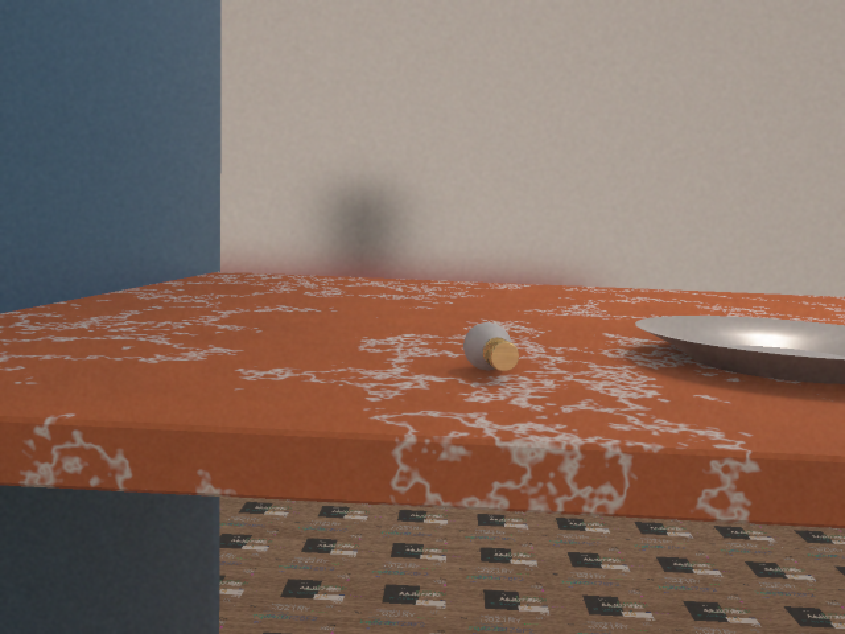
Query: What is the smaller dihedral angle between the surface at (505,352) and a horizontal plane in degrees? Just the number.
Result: 89
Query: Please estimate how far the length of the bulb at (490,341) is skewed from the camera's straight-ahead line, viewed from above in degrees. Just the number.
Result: 11
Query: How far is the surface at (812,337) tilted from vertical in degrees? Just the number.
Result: 66
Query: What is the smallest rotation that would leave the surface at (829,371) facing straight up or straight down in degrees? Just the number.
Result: 28
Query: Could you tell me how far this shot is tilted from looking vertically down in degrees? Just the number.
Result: 83
